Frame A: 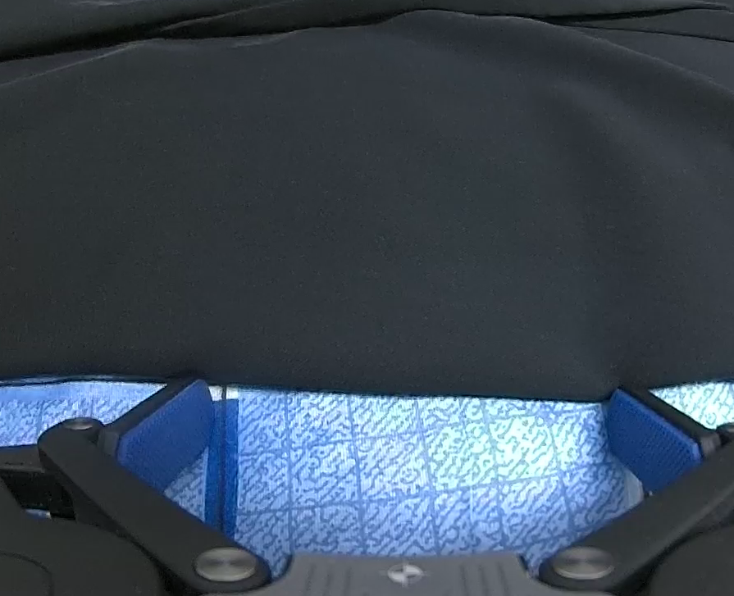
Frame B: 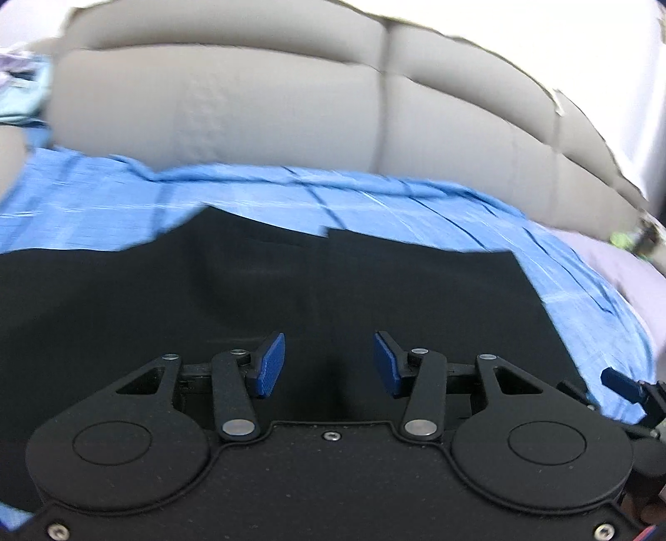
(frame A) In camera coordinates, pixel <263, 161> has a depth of twenty-two centimetres.
